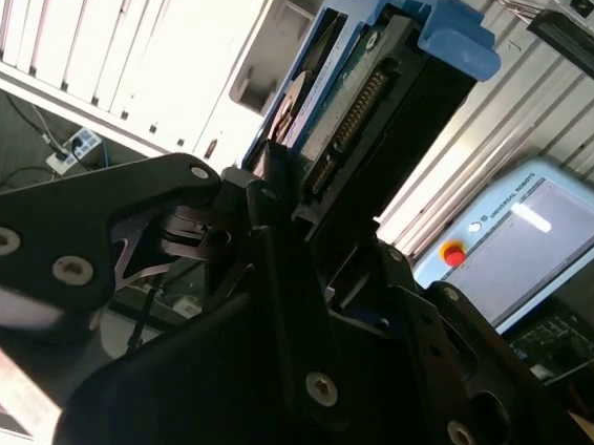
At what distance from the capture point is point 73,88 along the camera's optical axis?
515 mm

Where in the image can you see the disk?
(368,87)

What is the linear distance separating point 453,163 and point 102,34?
48.5 cm

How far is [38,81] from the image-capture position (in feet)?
1.665

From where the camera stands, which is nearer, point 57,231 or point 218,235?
point 57,231

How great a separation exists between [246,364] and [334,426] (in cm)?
1.8

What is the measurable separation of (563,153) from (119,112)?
1.985 ft

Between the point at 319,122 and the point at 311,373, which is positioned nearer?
the point at 311,373

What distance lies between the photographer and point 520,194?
0.575 metres

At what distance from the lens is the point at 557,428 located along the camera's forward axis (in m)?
0.089

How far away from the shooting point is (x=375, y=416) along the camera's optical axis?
74mm

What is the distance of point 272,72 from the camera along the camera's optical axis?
500 mm

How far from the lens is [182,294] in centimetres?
180.2

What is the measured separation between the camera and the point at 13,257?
0.064m

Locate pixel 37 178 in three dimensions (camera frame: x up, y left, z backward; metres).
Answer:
(0.165, 0.986, -1.532)

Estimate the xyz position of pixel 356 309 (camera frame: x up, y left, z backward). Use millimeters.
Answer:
(-24, -17, -119)

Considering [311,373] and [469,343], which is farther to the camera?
[469,343]
